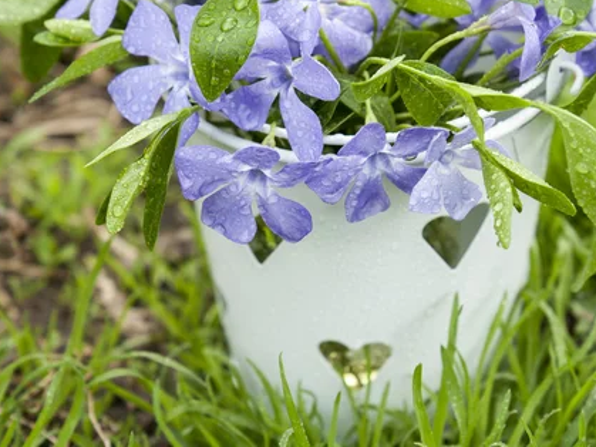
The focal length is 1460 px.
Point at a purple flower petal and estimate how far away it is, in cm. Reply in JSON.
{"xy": [300, 125], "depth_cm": 37.0}
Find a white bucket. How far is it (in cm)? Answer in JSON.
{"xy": [376, 281], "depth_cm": 42.6}
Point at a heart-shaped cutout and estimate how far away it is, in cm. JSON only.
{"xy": [356, 362], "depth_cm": 45.3}
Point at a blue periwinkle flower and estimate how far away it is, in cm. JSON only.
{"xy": [243, 191], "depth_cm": 38.8}
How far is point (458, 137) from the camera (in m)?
0.375
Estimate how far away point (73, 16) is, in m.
0.423
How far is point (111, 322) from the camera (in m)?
0.553
